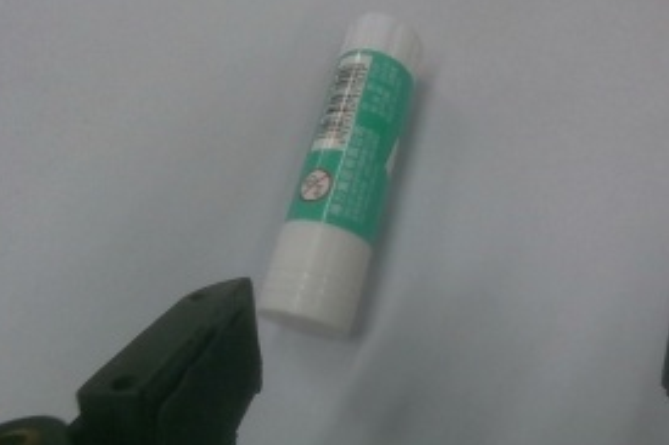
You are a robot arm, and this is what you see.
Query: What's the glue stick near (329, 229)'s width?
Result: 2.4 cm
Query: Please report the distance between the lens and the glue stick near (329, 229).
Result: 14.0 cm
